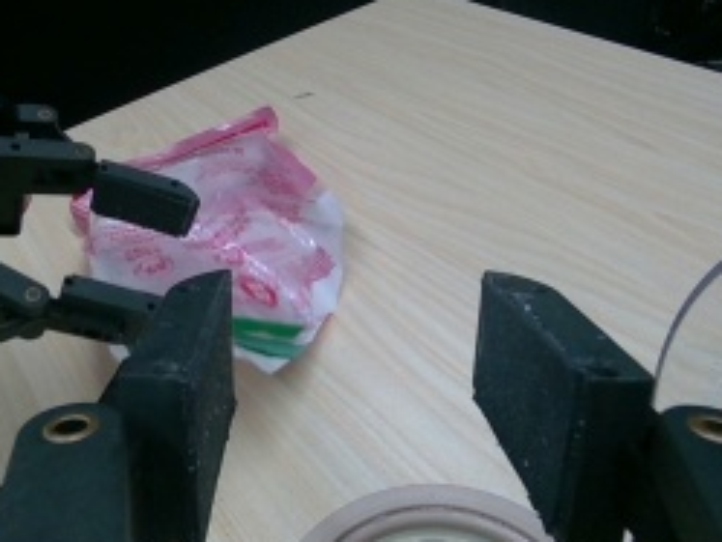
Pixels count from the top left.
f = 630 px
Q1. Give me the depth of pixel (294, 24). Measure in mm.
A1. about 1375mm

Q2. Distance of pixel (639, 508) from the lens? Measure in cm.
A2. about 7.4cm

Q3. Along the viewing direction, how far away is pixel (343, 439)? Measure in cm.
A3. about 26.9cm

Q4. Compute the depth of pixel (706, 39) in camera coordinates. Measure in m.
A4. about 1.685m

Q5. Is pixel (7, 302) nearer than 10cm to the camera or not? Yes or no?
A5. no

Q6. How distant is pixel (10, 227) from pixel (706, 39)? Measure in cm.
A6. about 185.7cm

